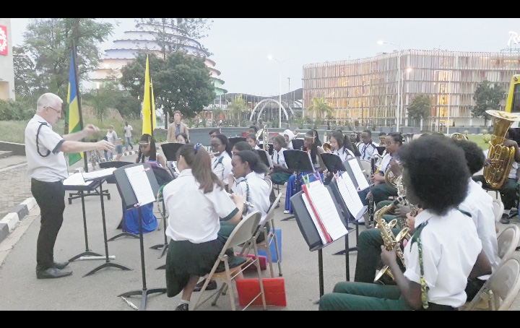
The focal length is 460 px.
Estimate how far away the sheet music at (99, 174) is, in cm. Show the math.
Edge pixels: (82, 175), (116, 168)
Actual size ~ 38.7 cm
Size in the image = sqrt((116 - 82)**2 + (175 - 168)**2) = 35 px
Distance from the camera = focal length * actual size / size in the image = 460 * 38.7 / 35 = 508.6 cm
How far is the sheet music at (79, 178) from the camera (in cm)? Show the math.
Edge pixels: (63, 181), (92, 181)
Actual size ~ 33.2 cm
Size in the image = 92 - 63 = 29 px
Distance from the camera = focal length * actual size / size in the image = 460 * 33.2 / 29 = 526.6 cm
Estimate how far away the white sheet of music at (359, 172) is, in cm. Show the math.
Edge pixels: (352, 158), (364, 189)
Actual size ~ 40.2 cm
Size in the image = sqrt((364 - 352)**2 + (189 - 158)**2) = 33 px
Distance from the camera = focal length * actual size / size in the image = 460 * 40.2 / 33 = 560.4 cm
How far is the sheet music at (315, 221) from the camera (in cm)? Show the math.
Edge pixels: (302, 193), (325, 244)
Actual size ~ 41.2 cm
Size in the image = sqrt((325 - 302)**2 + (244 - 193)**2) = 56 px
Distance from the camera = focal length * actual size / size in the image = 460 * 41.2 / 56 = 338.4 cm
